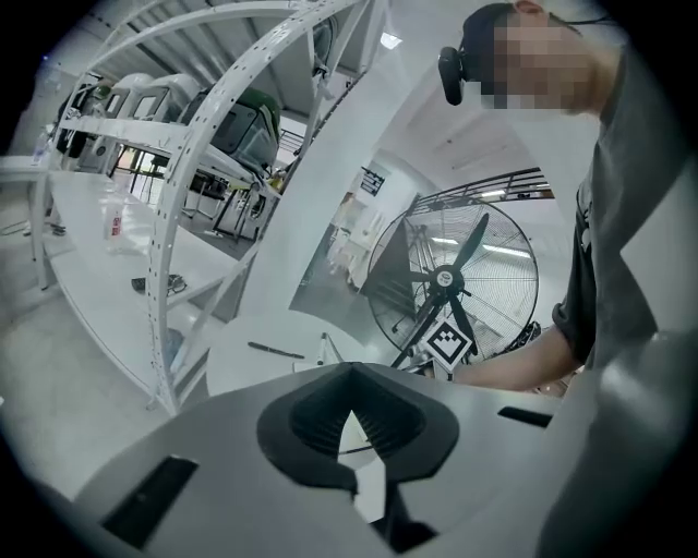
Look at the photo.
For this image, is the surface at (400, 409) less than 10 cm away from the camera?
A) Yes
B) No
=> A
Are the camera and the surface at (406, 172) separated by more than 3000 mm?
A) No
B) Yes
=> B
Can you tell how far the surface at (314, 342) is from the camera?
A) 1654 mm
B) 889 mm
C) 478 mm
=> C
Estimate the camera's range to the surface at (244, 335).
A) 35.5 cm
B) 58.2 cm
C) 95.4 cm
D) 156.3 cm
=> A
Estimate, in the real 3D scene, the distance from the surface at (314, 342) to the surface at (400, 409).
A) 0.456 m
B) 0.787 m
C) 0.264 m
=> A
